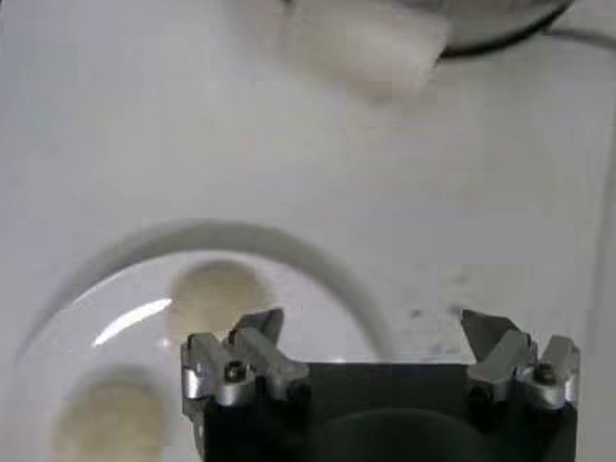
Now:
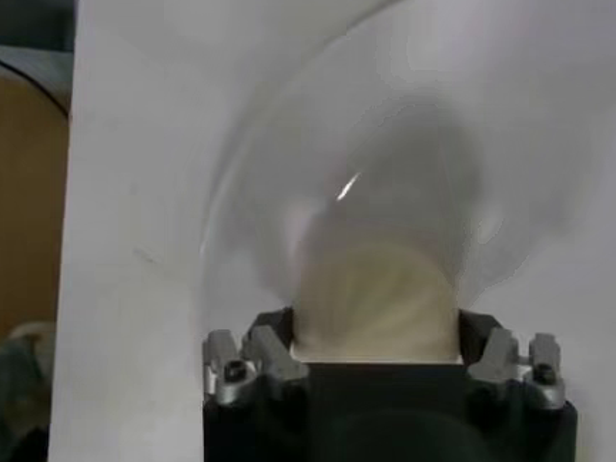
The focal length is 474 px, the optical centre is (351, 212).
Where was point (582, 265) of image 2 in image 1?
hidden
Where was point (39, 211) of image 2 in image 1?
out of view
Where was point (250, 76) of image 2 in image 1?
[49, 288]
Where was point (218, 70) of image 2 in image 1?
[28, 284]
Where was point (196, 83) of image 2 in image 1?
[11, 291]
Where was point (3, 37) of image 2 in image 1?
out of view
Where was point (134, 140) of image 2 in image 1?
out of view
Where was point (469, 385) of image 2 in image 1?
on the gripper
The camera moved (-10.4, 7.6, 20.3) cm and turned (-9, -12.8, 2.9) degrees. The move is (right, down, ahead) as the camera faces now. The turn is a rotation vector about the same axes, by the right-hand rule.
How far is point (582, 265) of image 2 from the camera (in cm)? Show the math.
In image 1: hidden, so can't triangulate
Depth by eye ≈ 23.7 cm
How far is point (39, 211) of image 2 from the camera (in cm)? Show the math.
In image 1: out of view, so can't triangulate
Depth by eye ≈ 94.0 cm
